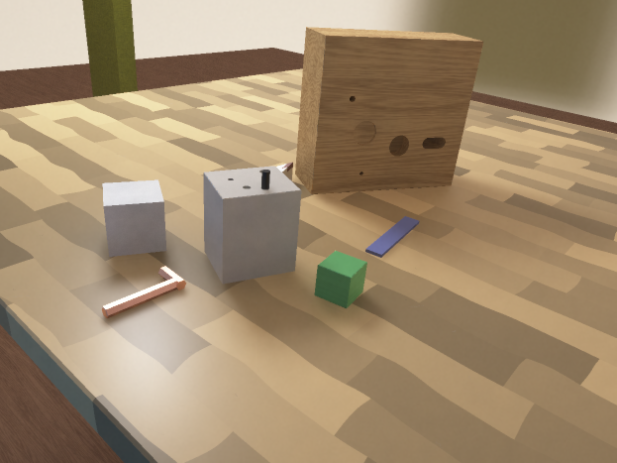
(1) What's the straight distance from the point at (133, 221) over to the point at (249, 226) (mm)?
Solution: 105 mm
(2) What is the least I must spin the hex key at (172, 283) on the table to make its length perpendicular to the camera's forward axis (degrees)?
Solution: 46 deg
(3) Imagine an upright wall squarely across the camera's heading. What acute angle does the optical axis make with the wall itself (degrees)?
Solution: 62 deg
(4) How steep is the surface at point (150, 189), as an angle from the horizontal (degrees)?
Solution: 0 deg
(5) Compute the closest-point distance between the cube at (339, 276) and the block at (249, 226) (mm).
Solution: 32 mm
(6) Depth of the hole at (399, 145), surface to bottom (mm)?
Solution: 15 mm
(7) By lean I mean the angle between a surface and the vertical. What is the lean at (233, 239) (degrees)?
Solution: 0 deg
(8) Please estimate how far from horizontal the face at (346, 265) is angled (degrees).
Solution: 0 deg
